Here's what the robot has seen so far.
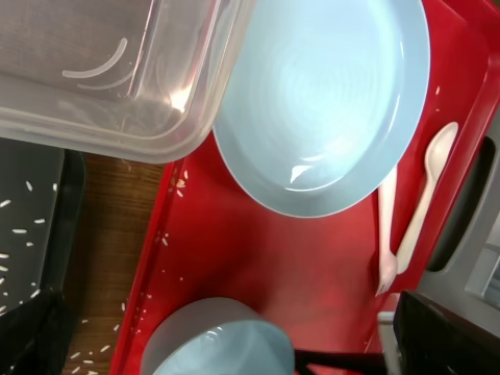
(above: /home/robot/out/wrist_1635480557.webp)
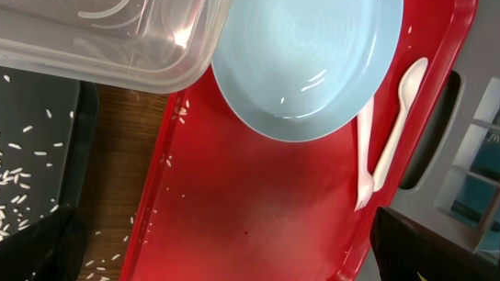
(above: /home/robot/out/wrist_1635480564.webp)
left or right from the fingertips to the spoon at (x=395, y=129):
Right
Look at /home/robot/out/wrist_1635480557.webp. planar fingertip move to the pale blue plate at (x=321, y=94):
0.064m right, then 0.025m up
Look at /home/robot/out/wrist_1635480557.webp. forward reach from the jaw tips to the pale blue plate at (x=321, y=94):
0.183m
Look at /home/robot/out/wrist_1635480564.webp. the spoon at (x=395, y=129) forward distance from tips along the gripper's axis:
0.217m
